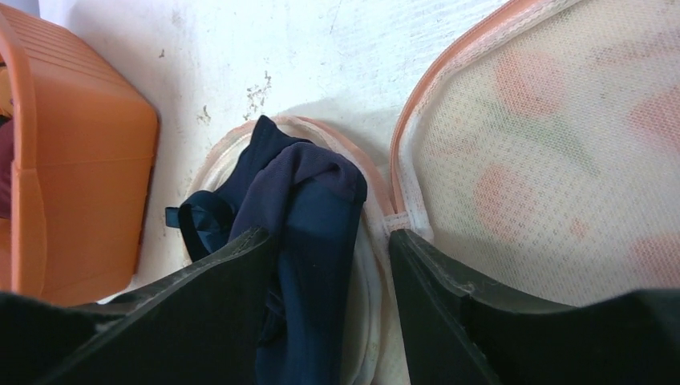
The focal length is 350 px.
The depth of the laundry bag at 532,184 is 5.1 inches.
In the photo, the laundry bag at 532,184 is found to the right of the gripper.
